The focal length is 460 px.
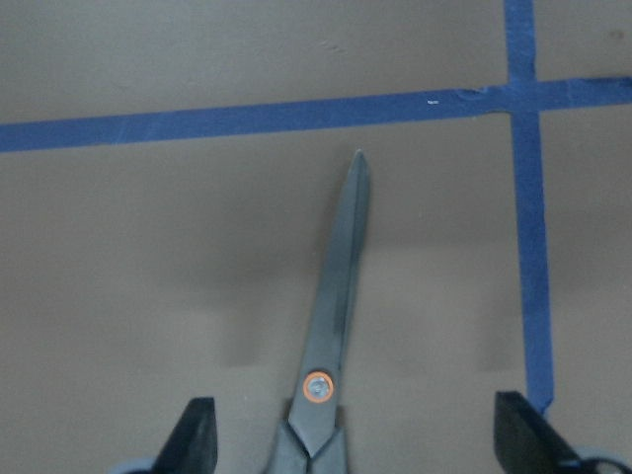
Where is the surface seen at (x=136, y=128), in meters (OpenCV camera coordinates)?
(-0.064, -0.039, 0.162)

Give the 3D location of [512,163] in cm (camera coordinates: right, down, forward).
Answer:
(6.8, -2.6, 16.0)

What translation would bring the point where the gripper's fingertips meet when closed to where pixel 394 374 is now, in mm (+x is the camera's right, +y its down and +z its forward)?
(16, -9, 5)

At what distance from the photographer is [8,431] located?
17.0 cm

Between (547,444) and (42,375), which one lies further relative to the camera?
(42,375)

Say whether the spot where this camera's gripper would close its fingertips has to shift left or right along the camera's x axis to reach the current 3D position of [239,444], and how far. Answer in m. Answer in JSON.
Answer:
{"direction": "left", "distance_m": 0.041}

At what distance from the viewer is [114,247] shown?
16.5cm

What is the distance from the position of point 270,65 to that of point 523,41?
0.088 metres

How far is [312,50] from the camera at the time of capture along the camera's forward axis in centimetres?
16.0

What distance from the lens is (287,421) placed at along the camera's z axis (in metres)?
0.163

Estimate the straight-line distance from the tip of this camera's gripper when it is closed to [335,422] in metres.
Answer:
0.009

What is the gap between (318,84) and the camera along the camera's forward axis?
0.160 meters

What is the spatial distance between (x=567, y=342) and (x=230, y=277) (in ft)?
0.402

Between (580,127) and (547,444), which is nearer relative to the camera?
(547,444)

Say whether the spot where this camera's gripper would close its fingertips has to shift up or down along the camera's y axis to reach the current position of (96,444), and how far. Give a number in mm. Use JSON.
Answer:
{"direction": "down", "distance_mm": 19}

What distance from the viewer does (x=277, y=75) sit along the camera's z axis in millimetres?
160

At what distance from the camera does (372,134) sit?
0.161 metres

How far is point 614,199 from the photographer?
0.160 meters

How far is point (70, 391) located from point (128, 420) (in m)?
0.024

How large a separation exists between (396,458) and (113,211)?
0.136 m

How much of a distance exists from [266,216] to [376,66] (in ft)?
0.213

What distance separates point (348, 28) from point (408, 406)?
136mm

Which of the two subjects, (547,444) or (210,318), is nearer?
(547,444)

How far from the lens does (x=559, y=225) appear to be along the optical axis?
0.527 feet

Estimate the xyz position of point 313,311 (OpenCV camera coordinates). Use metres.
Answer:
(-0.001, 0.026, 0.163)
